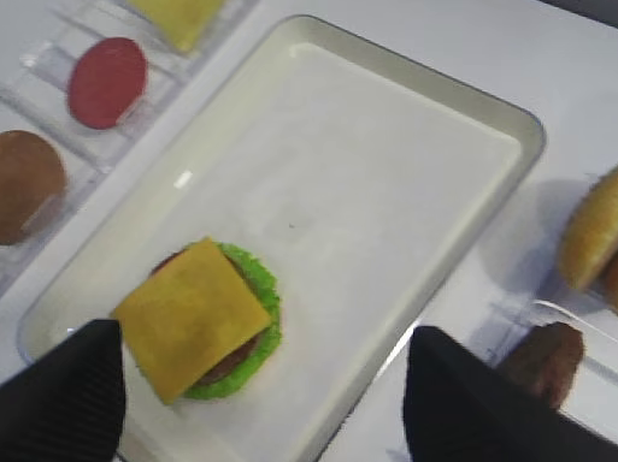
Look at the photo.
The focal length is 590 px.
Is the cheese at (195, 311) to the gripper's left or to its right?
=> Left
left or right of the jaws: the meat patty at (541, 365)
=> Right
Would the meat patty at (541, 365) remain out ahead of the end effector after it moves 0.3 metres forward? Reply YES or NO.
=> NO
by how far is the meat patty at (541, 365) above or below the gripper axis in the wrist cam image
Report lengths in meters.
=> Down: 0.109 metres
